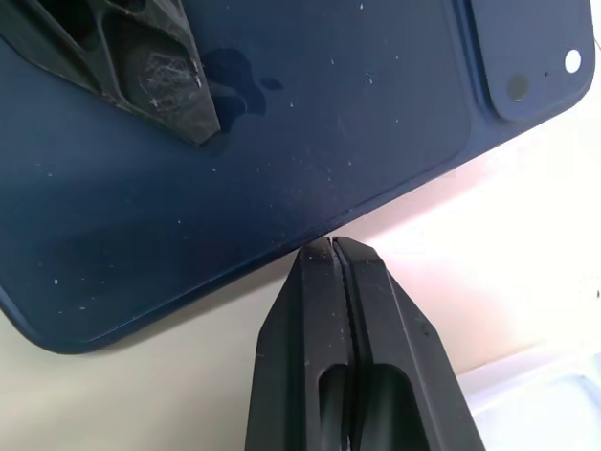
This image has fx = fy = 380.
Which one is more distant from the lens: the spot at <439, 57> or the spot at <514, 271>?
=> The spot at <514, 271> is the farther one.
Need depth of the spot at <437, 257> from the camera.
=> That's 118 millimeters.
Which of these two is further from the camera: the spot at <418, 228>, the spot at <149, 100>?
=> The spot at <418, 228> is the more distant one.
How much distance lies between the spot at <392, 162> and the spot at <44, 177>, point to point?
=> Just about 81 millimeters.
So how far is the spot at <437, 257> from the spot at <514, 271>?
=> Approximately 32 millimeters.
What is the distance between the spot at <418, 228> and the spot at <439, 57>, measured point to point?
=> It's about 48 millimeters.
